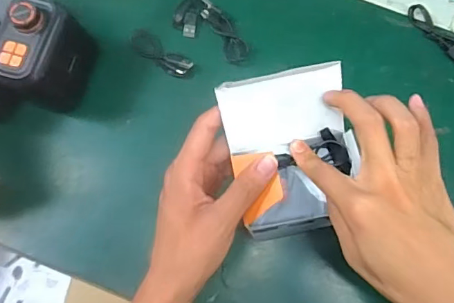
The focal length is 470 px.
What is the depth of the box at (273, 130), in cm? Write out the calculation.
Opposite edges: (277, 73), (309, 229)
Actual span ≈ 12.6 cm
Apparent span = √((309 - 277)² + (229 - 73)²) = 159 px
Depth = focal length × actual span / apparent span = 470 × 12.6 / 159 = 37.2 cm
